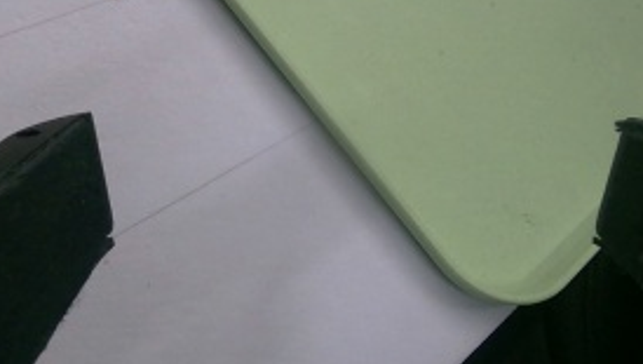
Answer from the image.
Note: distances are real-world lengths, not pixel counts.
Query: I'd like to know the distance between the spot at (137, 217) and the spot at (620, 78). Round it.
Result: 25 cm
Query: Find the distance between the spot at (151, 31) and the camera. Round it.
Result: 21 cm
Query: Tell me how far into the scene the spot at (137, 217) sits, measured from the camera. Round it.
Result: 18 cm
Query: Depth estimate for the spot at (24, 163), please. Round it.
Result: 7 cm
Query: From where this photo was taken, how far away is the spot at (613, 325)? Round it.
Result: 22 cm
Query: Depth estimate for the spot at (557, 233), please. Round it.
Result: 22 cm
